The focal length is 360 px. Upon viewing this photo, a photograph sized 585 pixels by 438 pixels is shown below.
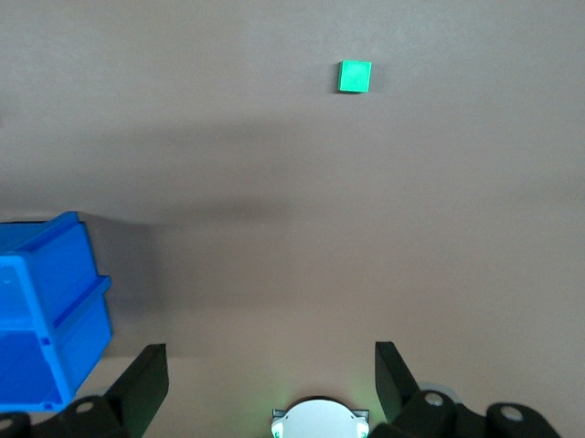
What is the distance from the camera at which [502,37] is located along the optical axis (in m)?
0.43

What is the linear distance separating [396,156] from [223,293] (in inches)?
13.73

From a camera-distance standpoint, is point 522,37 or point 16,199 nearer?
point 522,37

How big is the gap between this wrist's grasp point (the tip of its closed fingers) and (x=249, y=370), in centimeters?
53.9

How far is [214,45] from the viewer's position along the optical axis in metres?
0.45

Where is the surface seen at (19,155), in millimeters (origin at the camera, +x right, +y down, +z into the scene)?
(-403, -95, 514)

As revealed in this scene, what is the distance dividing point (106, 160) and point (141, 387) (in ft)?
1.54

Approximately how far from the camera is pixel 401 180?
50.6 cm

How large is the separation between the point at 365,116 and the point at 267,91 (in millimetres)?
135

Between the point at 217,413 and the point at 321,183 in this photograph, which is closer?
the point at 321,183

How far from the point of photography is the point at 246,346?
630 millimetres

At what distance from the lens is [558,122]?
468 millimetres

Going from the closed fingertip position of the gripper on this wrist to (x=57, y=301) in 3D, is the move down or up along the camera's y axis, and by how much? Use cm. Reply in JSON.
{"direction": "down", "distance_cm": 5.0}

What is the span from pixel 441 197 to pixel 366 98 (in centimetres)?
18.1

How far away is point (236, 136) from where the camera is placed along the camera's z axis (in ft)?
1.61

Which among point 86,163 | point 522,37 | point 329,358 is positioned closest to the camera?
point 522,37

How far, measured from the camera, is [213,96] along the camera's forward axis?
47.3 cm

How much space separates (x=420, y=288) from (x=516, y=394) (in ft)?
1.01

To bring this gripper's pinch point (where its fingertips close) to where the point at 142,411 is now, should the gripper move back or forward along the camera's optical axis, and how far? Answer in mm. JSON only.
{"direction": "back", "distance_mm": 39}

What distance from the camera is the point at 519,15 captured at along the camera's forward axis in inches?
16.71

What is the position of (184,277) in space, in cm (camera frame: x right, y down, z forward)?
(-18.2, 9.5, 58.2)

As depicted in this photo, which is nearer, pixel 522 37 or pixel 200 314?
pixel 522 37

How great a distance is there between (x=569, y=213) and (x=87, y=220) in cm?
72.7

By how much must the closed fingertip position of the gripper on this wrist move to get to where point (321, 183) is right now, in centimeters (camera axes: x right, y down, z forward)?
(4.9, -11.3, 34.9)

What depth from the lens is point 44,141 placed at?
50.5 cm

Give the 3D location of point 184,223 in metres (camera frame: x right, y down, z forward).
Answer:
(-0.170, 0.004, 0.544)

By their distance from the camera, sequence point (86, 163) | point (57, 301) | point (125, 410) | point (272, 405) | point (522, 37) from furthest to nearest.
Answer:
point (272, 405), point (86, 163), point (57, 301), point (522, 37), point (125, 410)
